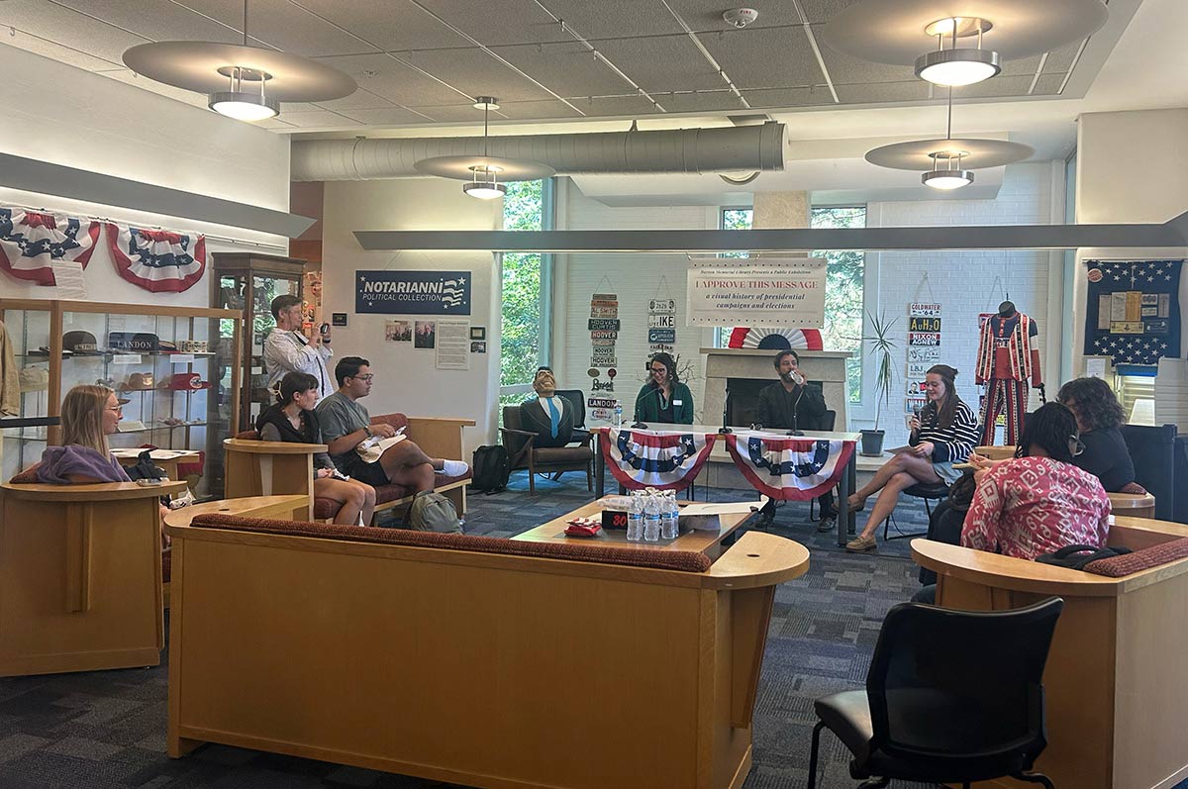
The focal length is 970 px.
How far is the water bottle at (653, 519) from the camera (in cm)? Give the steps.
Edge pixels: (653, 489), (651, 542)
Actual span ≈ 24.9 cm
Apparent span = √((653 - 651)² + (542 - 489)²) = 53 px
Distance = focal length × actual span / apparent span = 970 × 24.9 / 53 = 455.7 cm
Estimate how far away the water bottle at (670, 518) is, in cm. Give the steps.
Edge pixels: (670, 489), (670, 540)
Actual span ≈ 24.8 cm
Apparent span = 540 - 489 = 51 px
Distance = focal length × actual span / apparent span = 970 × 24.8 / 51 = 471.7 cm
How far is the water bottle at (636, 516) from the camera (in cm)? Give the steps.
Edge pixels: (636, 490), (634, 542)
Actual span ≈ 24.7 cm
Apparent span = √((636 - 634)² + (542 - 490)²) = 52 px
Distance = focal length × actual span / apparent span = 970 × 24.7 / 52 = 460.8 cm
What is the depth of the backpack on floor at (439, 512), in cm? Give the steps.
Edge pixels: (408, 522), (462, 522)
Actual span ≈ 33.7 cm
Apparent span = 462 - 408 = 54 px
Distance = focal length × actual span / apparent span = 970 × 33.7 / 54 = 605.4 cm
